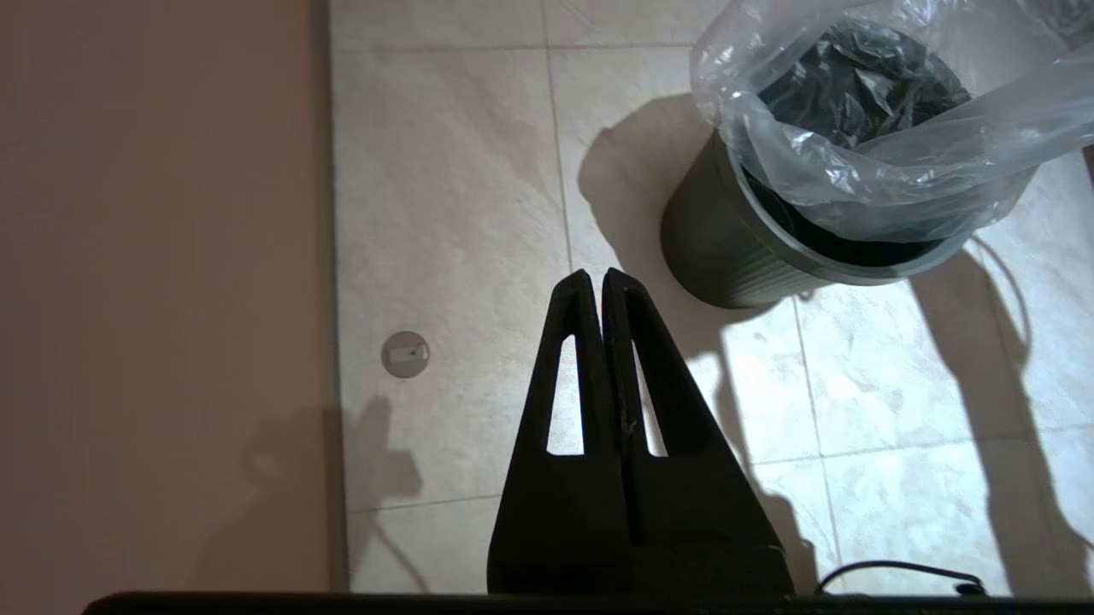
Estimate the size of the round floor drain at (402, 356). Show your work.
Physical span ≈ 5.8 cm
Edges: (388, 371), (422, 338)
Span in the image = √((422 − 388)² + (371 − 338)²) = 47 px
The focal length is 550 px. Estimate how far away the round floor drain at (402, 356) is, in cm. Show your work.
Depth = focal length × physical span ÷ span in the image = 550 × 5.8 ÷ 47 = 67.9 cm
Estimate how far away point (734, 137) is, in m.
0.434
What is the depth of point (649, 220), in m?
0.767
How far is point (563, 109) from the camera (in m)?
0.791
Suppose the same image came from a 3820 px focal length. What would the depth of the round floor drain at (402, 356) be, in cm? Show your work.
Depth = focal length × physical span ÷ span in the image = 3820 × 5.8 ÷ 47 = 471.4 cm
